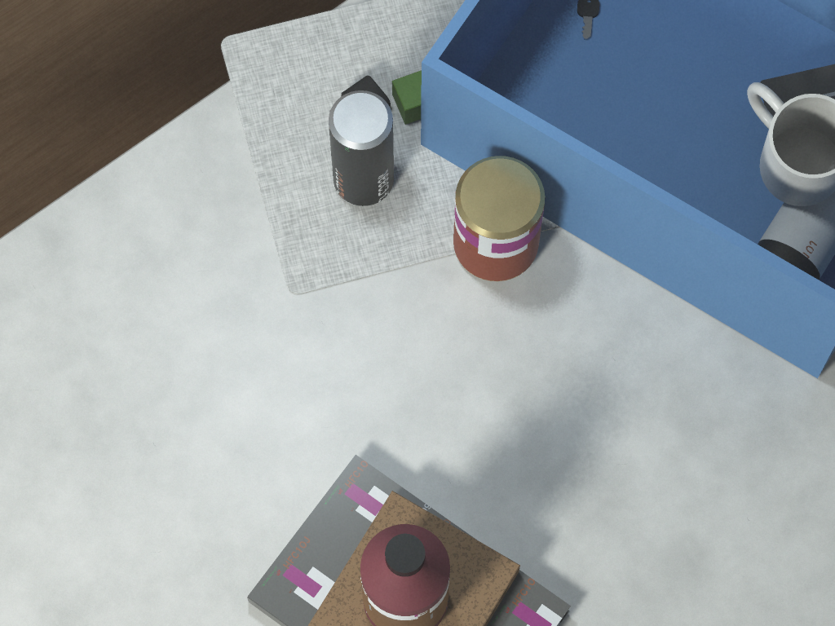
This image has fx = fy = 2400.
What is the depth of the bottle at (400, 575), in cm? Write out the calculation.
Physical size ≈ 6.8 cm
Edges: (360, 575), (449, 575)
Apparent size = 449 - 360 = 89 px
Depth = focal length · physical size / apparent size = 2400 · 6.8 / 89 = 183.4 cm
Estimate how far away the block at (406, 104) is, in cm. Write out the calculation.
Physical size ≈ 4.2 cm
Edges: (406, 76), (406, 123)
Apparent size = 123 - 76 = 47 px
Depth = focal length · physical size / apparent size = 2400 · 4.2 / 47 = 214.5 cm
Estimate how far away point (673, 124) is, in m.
2.117
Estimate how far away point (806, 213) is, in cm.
202.6
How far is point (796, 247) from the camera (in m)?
2.015
